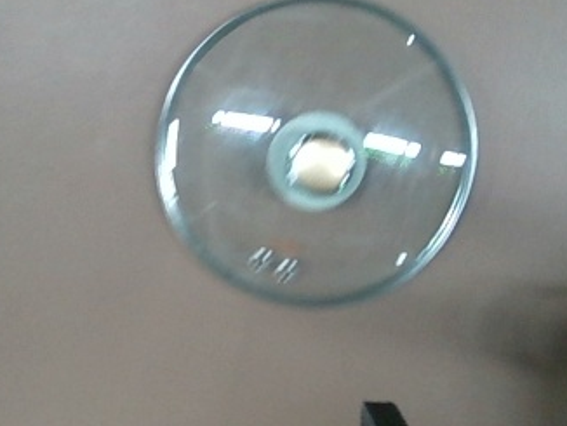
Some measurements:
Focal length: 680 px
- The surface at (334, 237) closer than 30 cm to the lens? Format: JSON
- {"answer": false}
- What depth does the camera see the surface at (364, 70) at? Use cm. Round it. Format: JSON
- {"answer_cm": 52}
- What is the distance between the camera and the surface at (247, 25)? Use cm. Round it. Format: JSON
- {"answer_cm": 51}
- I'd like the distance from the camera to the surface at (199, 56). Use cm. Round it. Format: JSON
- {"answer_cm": 51}
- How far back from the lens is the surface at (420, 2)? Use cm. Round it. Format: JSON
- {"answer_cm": 51}
